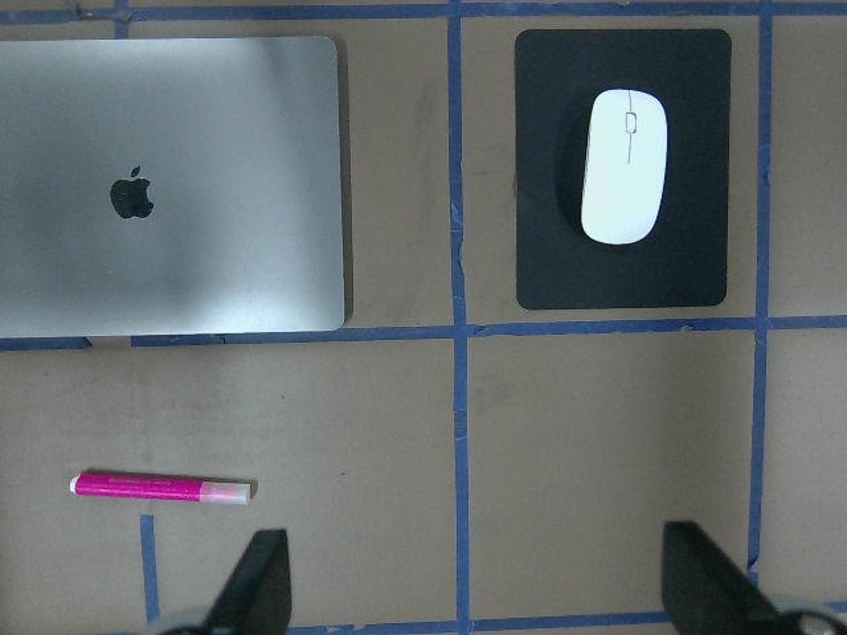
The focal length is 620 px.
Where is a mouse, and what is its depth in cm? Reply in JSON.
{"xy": [627, 128], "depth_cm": 44.4}
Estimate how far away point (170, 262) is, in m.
0.457
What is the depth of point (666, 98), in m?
0.466
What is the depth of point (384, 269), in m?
0.470
